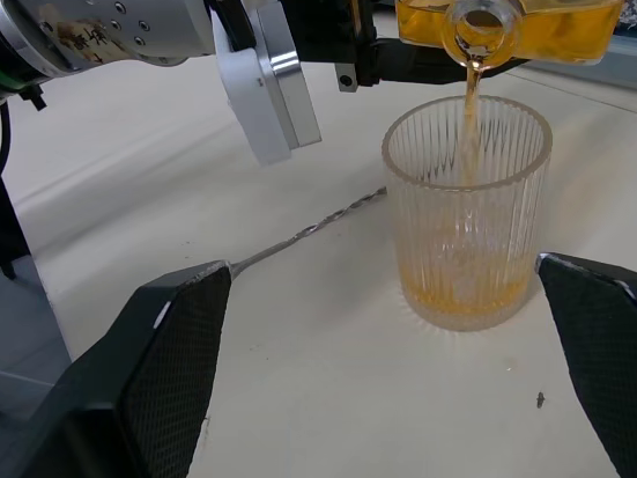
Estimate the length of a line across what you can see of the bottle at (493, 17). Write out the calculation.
Actual size ≈ 8.6 cm
Endpoints: (398, 17), (617, 17)
Size in the image = 617 − 398 = 219 px
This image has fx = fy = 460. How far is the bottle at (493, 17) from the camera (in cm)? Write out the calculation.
Distance from the camera = focal length × actual size ÷ size in the image = 460 × 8.6 ÷ 219 = 18.1 cm
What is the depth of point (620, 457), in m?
0.076
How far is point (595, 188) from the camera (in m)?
0.281
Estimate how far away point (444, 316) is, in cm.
22.6
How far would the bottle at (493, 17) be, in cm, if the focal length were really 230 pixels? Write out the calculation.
Distance from the camera = focal length × actual size ÷ size in the image = 230 × 8.6 ÷ 219 = 9.0 cm
